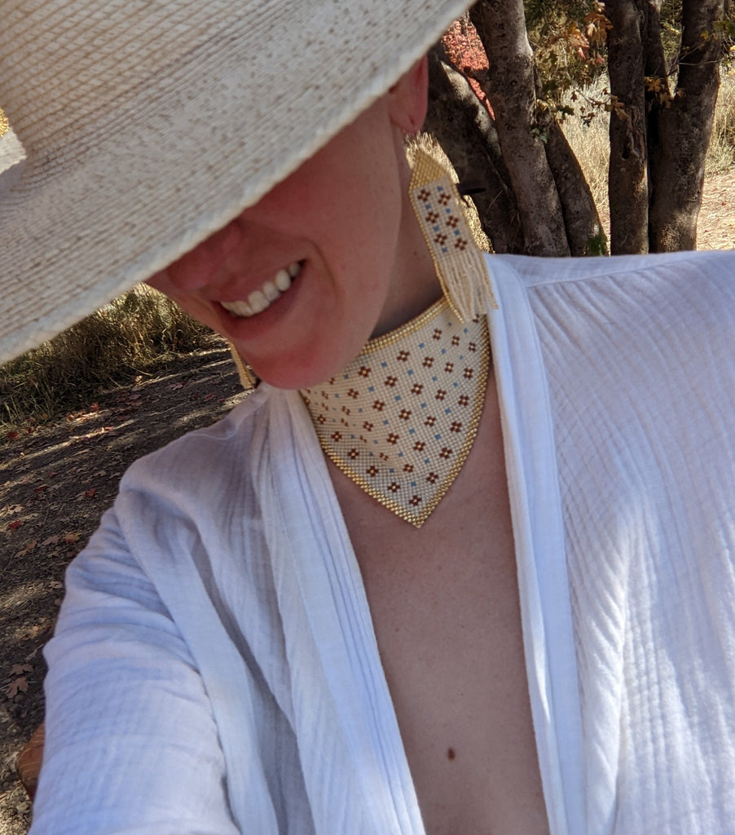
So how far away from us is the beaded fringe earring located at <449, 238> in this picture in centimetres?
Around 70.9 centimetres.
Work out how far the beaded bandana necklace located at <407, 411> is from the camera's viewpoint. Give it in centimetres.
The depth is 70.5 centimetres.
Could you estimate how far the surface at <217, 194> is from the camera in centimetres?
It's 52.1 centimetres away.
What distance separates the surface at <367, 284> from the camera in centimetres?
Close to 63.2 centimetres.
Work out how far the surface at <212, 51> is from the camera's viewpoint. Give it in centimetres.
55.5 centimetres, roughly.
